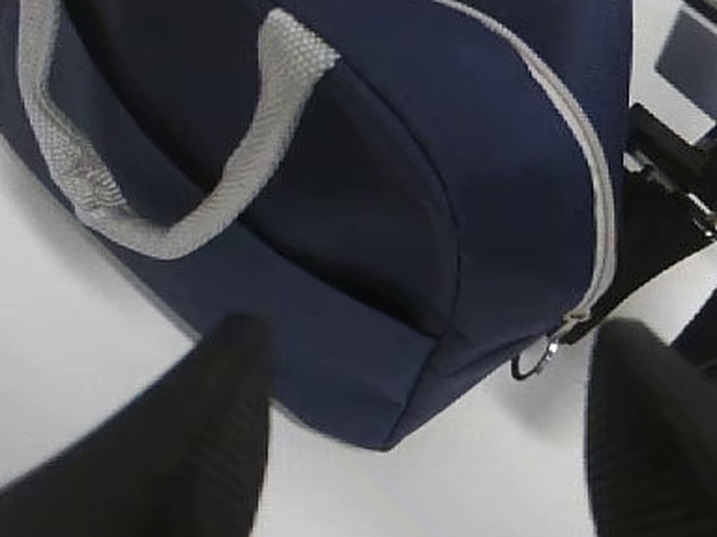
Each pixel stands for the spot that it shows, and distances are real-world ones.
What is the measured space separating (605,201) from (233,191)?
0.100 meters

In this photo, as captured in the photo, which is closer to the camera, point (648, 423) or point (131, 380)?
point (648, 423)

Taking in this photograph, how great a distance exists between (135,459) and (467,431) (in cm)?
32.8

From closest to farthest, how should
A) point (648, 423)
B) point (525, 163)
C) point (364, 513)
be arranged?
point (648, 423), point (525, 163), point (364, 513)

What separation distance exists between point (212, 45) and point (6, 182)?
217 millimetres

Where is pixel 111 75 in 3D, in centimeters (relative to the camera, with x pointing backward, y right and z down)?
(-29.4, -7.8, -6.1)

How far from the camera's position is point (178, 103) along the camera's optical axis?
0.924ft

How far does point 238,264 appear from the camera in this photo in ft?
1.041

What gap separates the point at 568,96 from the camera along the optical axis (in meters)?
0.233

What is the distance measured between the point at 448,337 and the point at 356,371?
58mm

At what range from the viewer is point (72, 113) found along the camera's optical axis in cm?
30.2

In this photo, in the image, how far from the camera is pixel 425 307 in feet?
0.882

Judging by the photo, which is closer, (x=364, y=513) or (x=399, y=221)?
(x=399, y=221)

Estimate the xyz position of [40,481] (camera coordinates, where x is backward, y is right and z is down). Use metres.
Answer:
(-0.080, -0.026, 0.017)

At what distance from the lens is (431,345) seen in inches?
11.05

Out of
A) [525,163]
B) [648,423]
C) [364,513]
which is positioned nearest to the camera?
[648,423]

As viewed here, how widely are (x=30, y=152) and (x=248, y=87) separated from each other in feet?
0.643

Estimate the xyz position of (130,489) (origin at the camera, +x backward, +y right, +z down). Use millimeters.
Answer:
(-79, -18, 18)

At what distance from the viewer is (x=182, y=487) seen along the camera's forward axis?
84 millimetres

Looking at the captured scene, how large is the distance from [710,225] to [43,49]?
0.215 m

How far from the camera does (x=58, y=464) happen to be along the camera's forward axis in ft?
0.273

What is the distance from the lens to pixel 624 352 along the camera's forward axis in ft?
0.348
